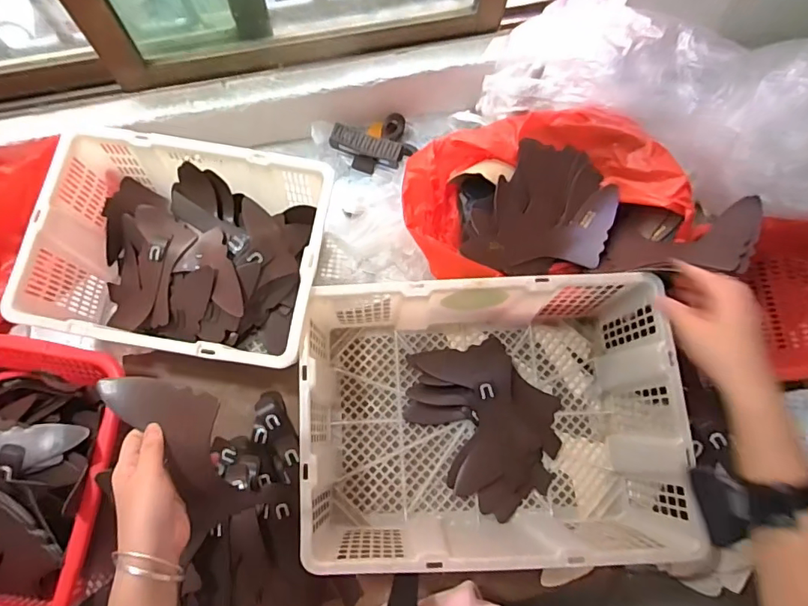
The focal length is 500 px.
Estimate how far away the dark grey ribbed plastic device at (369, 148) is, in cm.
85.9
